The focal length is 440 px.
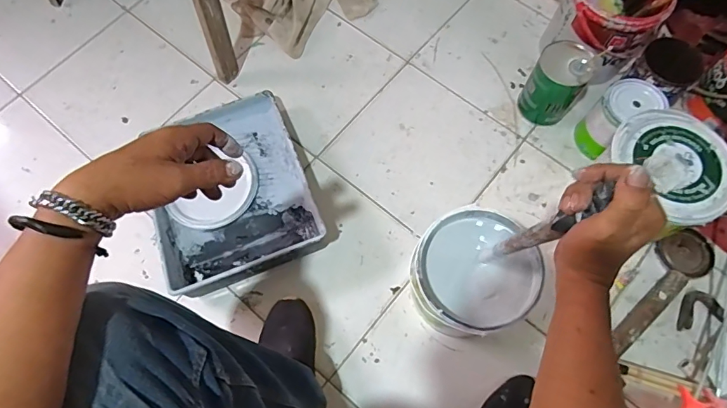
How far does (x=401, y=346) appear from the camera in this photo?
78.9cm

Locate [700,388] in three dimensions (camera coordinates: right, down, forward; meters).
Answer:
(0.522, 0.286, 0.689)

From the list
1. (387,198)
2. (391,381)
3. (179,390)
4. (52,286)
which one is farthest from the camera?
(387,198)

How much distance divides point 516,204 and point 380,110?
0.348m

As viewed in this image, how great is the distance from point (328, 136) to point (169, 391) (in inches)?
25.54

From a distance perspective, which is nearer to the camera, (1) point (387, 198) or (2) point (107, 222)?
(2) point (107, 222)

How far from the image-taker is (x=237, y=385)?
0.485m

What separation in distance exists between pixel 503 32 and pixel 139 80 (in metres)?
0.854

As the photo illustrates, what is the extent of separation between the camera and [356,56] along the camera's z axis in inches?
40.15

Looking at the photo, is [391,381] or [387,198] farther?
[387,198]

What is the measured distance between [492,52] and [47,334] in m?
0.977

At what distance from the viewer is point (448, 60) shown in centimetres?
100.7

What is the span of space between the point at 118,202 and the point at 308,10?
0.861 metres

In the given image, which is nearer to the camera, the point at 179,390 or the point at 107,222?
the point at 107,222

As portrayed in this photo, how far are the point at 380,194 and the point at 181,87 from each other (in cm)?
54.1

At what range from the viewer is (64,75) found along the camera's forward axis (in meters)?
1.052

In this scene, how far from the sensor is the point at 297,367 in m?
0.657

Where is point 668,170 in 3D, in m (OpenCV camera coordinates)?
(0.459, -0.050, 0.669)

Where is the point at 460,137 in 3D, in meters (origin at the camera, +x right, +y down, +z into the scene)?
(0.202, -0.138, 0.926)

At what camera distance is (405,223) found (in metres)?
0.872

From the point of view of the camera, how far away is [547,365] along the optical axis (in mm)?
373

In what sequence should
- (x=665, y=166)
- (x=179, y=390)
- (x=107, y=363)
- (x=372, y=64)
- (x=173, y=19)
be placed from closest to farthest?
1. (x=107, y=363)
2. (x=179, y=390)
3. (x=665, y=166)
4. (x=372, y=64)
5. (x=173, y=19)

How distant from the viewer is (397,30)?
40.96 inches
